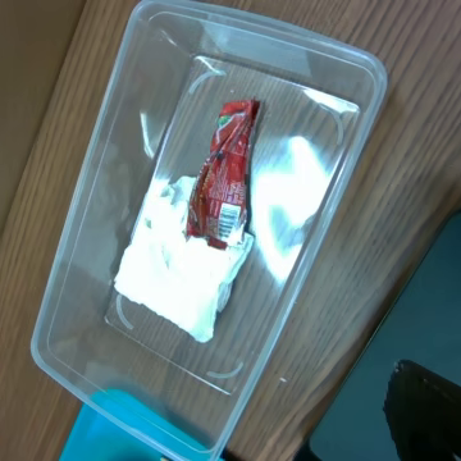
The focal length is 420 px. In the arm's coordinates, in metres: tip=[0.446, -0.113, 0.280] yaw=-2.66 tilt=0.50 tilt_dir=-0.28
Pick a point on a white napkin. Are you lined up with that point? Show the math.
White napkin: at (177, 273)
Going straight down, the gripper lands at: (307, 241)
Error right in the image ≈ -0.120 m
Error up in the image ≈ -0.037 m
Image right, in the arm's axes = (cos(yaw), sin(yaw)) = (cos(-2.66), sin(-2.66)) = (-0.886, -0.463)
Image up, in the arm's axes = (-sin(yaw), cos(yaw)) = (0.463, -0.886)
Move = error right × image right + error up × image up = -0.120 × (-0.886, -0.463) + (-0.037) × (0.463, -0.886) = (0.089, 0.088) m
New position = tip + move = (0.446, -0.113) + (0.089, 0.088) = (0.535, -0.025) m
Length of the move = √(0.089² + 0.088²) = 0.125 m
Lined up (within 0.02 m)? 0.125 ≥ 0.02, so no
